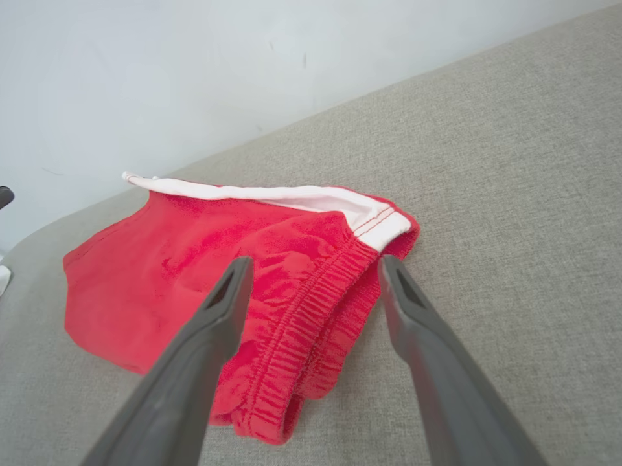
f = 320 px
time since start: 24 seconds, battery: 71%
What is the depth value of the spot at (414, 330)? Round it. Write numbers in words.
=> eight centimetres
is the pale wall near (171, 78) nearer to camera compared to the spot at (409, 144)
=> no
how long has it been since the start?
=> it's been 24 seconds since the start.
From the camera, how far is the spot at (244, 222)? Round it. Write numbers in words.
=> twenty-two centimetres
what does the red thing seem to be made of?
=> it looks like it's made of soft fabric.
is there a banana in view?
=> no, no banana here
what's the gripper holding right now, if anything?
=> it doesn't look like it's holding anything, its fingers are open.
